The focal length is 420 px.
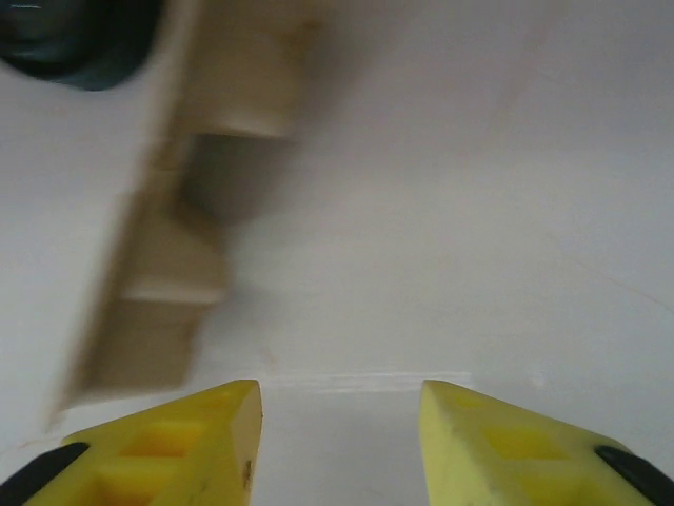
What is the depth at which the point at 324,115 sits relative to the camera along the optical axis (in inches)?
7.41

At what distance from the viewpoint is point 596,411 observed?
0.187 metres

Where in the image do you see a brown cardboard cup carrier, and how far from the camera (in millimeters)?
(170, 221), 146 millimeters

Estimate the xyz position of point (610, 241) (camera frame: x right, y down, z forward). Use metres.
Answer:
(0.118, -0.005, 0.176)

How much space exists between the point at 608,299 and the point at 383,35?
0.496 feet

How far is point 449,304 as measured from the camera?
0.192 meters

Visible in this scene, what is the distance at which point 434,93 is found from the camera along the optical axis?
179mm

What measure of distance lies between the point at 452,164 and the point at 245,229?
10.1cm

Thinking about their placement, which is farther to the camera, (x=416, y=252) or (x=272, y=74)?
(x=416, y=252)

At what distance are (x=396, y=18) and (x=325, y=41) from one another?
0.105 feet

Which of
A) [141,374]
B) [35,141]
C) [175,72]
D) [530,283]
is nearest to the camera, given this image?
[175,72]

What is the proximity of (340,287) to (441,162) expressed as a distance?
7.4 cm

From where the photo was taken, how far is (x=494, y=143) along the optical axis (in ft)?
0.583

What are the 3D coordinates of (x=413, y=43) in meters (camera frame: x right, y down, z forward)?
(0.034, -0.090, 0.177)

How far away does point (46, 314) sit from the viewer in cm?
23.2

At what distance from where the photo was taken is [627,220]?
17.3 centimetres

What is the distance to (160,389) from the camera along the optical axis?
160mm
